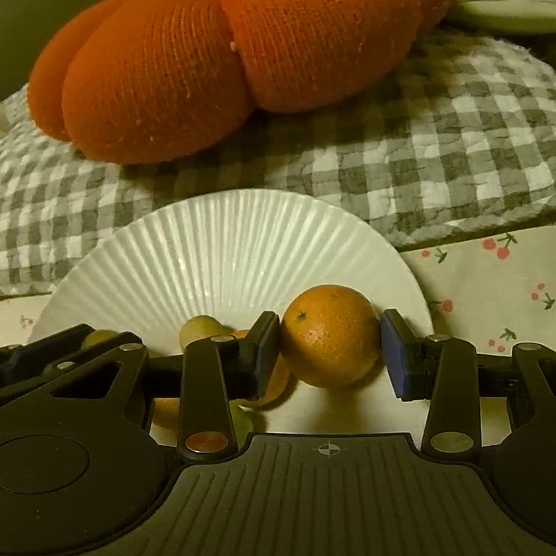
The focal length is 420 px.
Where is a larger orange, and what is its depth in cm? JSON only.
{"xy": [331, 326], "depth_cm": 12.9}
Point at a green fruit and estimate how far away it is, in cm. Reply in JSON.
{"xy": [197, 326], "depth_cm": 19.0}
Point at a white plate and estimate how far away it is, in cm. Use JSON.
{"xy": [228, 256], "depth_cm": 22.4}
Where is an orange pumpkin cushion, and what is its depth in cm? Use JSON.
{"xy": [288, 26], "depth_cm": 19.9}
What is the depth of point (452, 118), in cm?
24.5
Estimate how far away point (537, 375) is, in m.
0.073
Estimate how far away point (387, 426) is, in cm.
14.0
